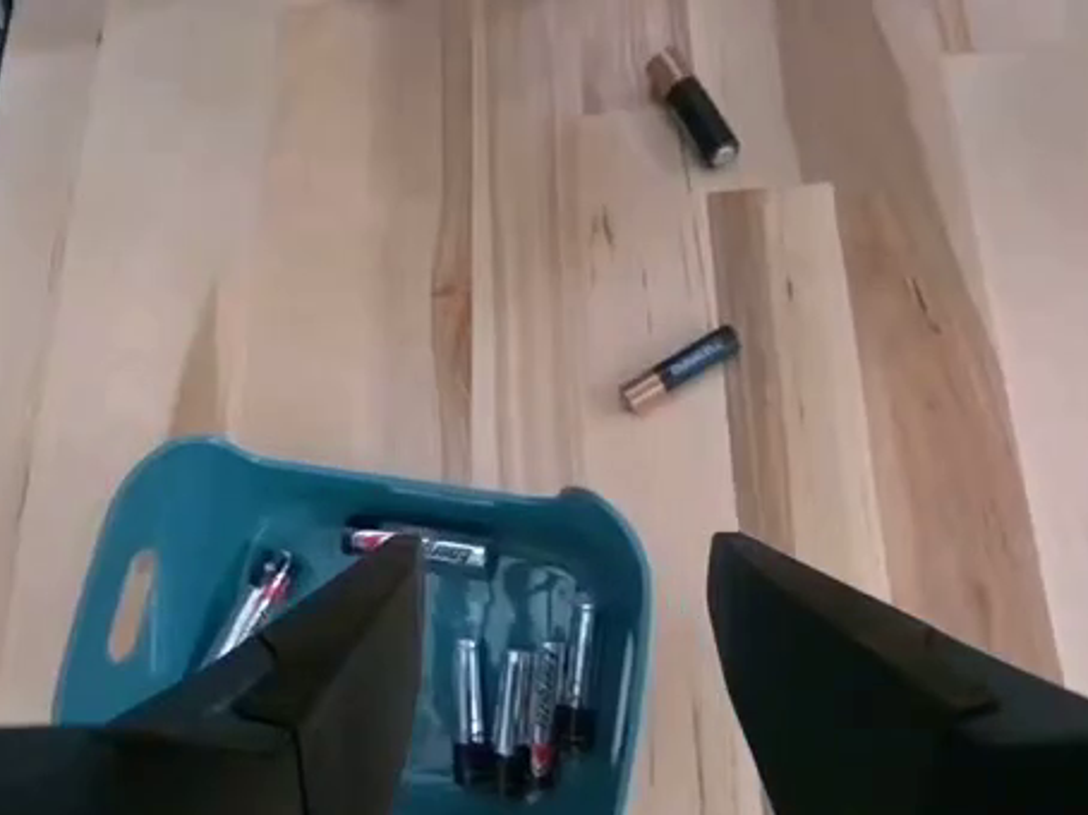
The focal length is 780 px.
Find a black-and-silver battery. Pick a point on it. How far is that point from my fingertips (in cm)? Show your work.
Where the fingertips would meet: at (577, 568), depth ≈ 10.9 cm
Black-and-silver battery: at (514, 753), depth ≈ 23.5 cm
Forward = object depth - fingertip depth = 23.5 - 10.9 = 12.6 cm
Right of the fingertips ≈ -0.7 cm
Down from the fingertips ≈ 7.8 cm
Straight-line distance = √(forward² + right² + down²) = √(12.6² + (-0.7)² + 7.8²) = 14.8 cm
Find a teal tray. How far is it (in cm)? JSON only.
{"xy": [214, 504], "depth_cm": 24.9}
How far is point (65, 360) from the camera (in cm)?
31.4
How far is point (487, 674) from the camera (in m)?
0.25
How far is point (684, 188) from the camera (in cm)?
28.9
